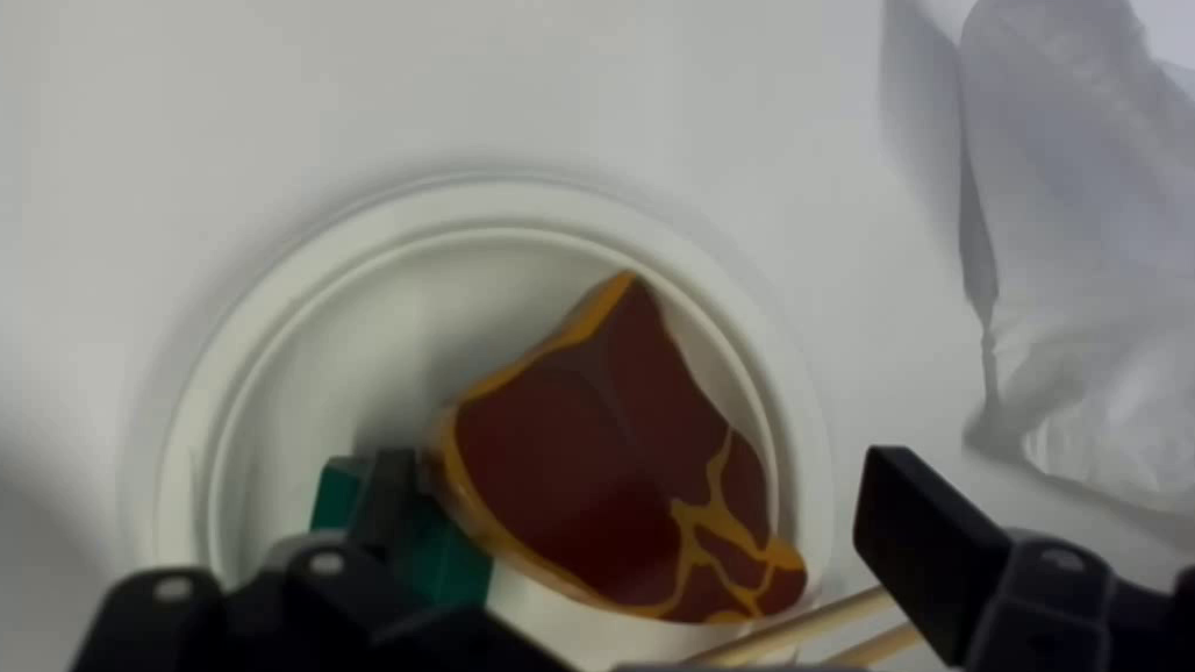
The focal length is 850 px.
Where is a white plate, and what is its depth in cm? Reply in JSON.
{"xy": [219, 380], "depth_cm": 18.8}
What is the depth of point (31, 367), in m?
0.193
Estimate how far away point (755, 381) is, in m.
0.212
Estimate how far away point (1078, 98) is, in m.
0.192
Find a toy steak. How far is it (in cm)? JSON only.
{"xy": [595, 460], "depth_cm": 18.1}
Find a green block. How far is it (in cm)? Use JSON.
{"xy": [452, 562], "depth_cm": 18.3}
